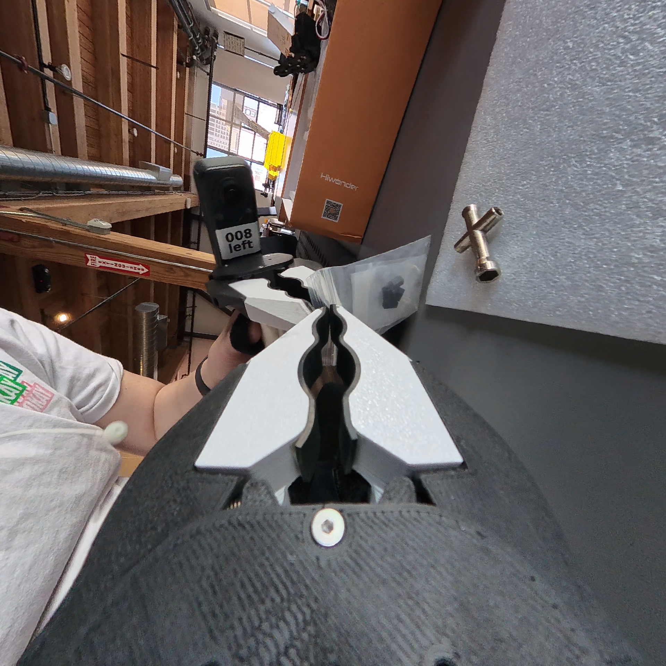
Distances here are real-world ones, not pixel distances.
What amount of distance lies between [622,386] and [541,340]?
0.095 ft

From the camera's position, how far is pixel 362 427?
7.3 cm

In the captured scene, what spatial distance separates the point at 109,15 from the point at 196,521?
6517 mm

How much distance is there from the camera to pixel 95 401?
340 millimetres

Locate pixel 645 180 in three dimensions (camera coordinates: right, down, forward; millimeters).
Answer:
(95, -46, 85)

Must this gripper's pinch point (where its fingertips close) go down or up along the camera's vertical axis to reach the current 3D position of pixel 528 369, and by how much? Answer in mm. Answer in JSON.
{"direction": "down", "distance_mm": 28}

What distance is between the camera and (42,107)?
2.866 metres

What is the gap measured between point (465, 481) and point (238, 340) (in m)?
0.183

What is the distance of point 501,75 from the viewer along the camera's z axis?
5.96 inches

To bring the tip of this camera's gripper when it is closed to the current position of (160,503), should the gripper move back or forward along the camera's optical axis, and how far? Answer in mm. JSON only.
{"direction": "back", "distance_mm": 96}

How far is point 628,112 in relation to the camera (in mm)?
92

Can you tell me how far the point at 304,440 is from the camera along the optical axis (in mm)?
71

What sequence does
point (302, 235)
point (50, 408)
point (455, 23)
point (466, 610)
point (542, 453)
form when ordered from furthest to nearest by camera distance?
point (302, 235), point (50, 408), point (455, 23), point (542, 453), point (466, 610)

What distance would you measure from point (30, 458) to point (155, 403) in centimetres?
16.0

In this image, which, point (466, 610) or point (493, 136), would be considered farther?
point (493, 136)

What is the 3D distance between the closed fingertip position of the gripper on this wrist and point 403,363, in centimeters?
6.7

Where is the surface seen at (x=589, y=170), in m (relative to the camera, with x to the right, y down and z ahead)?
(0.092, -0.059, 0.101)

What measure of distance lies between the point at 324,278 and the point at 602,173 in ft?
0.370

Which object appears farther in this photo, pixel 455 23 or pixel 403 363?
pixel 455 23

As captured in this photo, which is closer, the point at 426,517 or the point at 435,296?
the point at 426,517

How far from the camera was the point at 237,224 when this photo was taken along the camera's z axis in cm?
24.8

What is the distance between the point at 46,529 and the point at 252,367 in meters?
0.270

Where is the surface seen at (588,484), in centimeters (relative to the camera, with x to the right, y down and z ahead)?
(8.1, 4.8, 8.9)

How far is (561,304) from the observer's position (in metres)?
0.102

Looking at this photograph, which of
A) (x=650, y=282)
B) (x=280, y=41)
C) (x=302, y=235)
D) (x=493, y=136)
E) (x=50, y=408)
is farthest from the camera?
(x=280, y=41)

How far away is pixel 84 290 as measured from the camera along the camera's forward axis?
415.1 cm

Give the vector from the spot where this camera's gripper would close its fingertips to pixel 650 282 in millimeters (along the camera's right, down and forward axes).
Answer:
(92, -1, -73)
